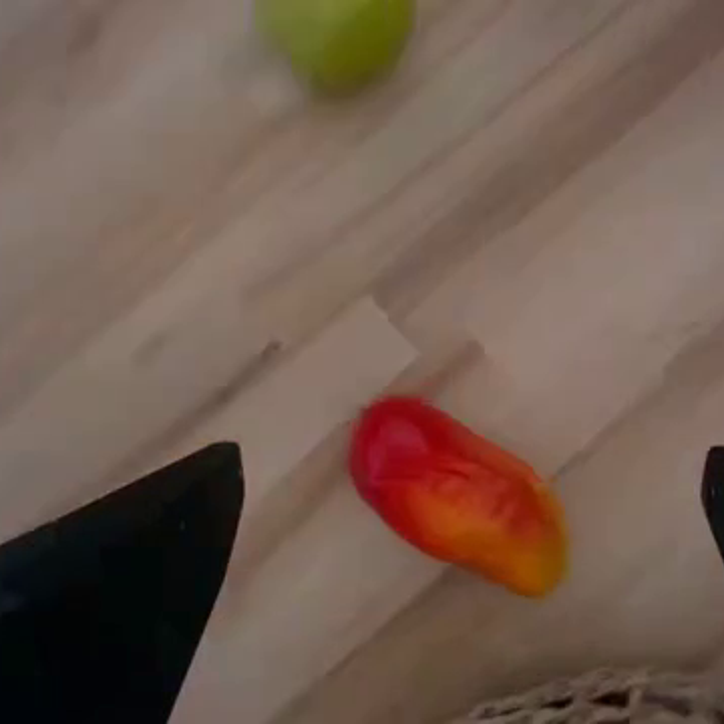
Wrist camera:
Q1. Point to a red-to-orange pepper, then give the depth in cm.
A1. (459, 495), 28.6 centimetres

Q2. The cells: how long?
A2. Cells not visible.

